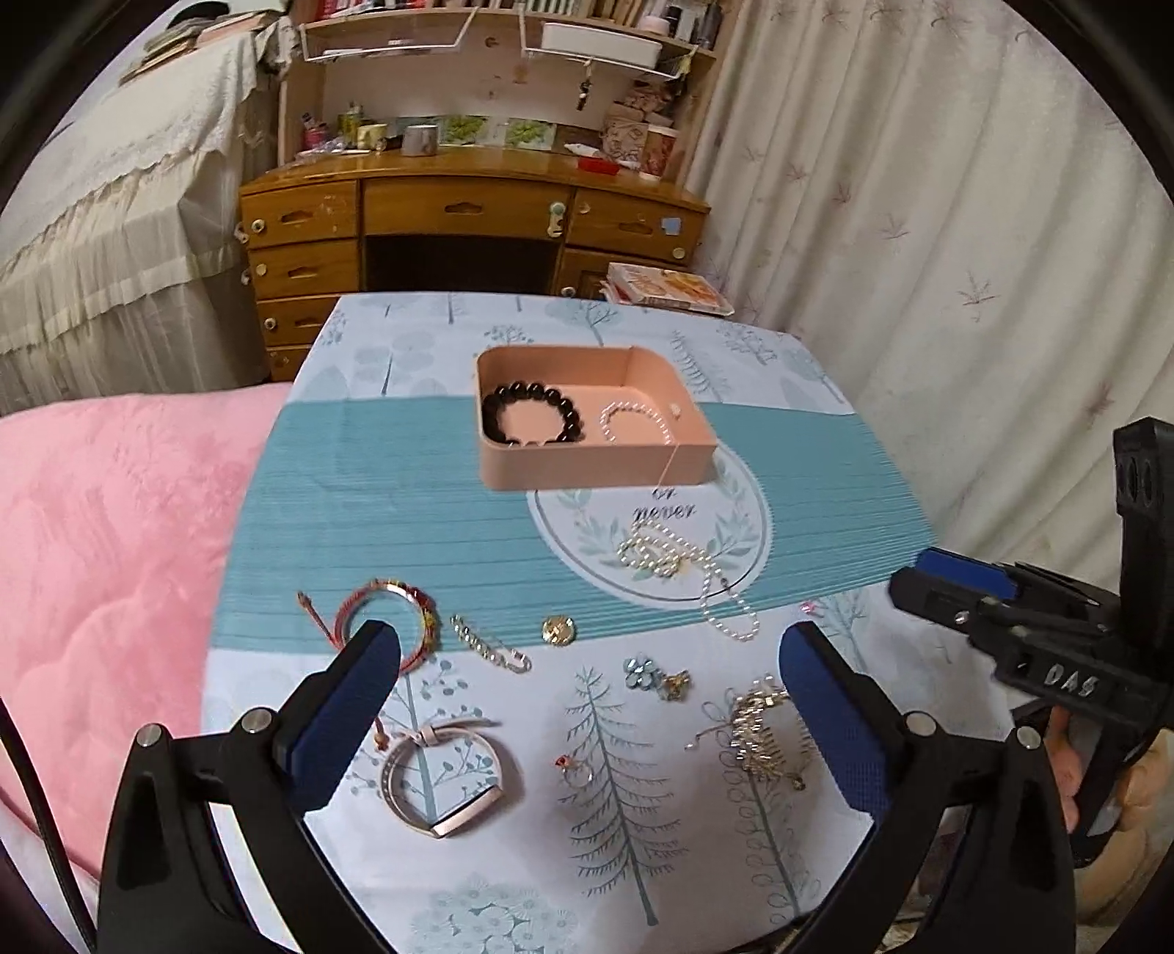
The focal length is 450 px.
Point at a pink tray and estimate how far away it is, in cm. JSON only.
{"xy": [587, 463], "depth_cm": 32.3}
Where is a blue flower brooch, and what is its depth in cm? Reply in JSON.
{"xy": [644, 671], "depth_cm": 26.0}
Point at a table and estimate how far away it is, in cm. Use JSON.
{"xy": [411, 506], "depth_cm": 30.4}
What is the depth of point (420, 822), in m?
0.179
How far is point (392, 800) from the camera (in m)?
0.182
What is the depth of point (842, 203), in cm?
60.7
